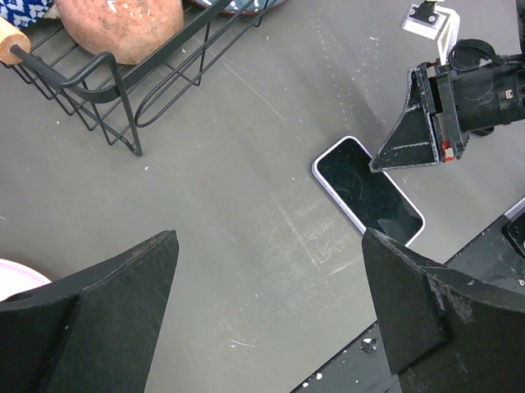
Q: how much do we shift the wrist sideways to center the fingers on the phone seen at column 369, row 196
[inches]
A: 4.8 inches right
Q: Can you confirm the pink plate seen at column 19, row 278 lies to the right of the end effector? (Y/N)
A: N
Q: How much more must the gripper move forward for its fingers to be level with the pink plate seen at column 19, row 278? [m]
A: Approx. 0.045 metres
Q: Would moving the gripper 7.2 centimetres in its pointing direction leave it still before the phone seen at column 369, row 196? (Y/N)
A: Y
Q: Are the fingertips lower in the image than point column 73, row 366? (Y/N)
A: N
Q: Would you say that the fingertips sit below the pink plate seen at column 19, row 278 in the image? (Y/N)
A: N
